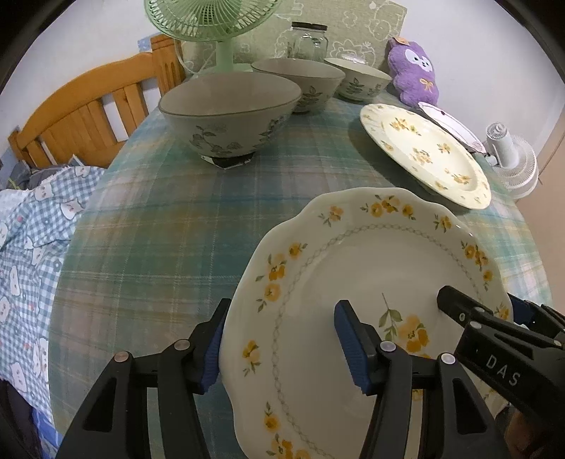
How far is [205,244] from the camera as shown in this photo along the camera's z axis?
0.152 meters

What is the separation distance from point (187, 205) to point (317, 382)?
163mm

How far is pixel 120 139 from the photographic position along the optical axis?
514 mm

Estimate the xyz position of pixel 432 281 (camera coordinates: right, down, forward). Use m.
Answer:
(0.112, 0.026, 0.135)

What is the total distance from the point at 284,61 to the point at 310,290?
0.330 metres

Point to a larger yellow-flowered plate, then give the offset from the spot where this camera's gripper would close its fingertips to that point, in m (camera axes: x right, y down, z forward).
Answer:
[424, 151], offset (0.198, -0.169, 0.110)

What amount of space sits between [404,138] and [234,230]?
0.265 meters

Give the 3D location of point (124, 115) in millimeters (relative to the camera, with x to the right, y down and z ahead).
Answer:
(-486, -398, 432)

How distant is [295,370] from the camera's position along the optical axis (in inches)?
4.03

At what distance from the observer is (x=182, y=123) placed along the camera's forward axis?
12.3cm

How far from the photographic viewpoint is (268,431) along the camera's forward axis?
7.3 centimetres

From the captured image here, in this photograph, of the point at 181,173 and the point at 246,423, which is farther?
the point at 181,173

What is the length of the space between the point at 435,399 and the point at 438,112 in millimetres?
547

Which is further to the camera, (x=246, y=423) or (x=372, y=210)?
(x=372, y=210)

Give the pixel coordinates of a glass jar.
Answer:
(308,40)

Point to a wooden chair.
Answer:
[88,105]

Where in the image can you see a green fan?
[211,17]

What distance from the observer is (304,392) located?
3.81 inches

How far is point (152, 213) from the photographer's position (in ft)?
0.533

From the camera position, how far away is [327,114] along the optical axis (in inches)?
10.68

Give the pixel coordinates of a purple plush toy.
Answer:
[412,70]

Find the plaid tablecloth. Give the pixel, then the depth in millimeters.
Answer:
[159,230], 155 millimeters

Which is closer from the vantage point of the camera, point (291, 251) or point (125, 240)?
point (291, 251)
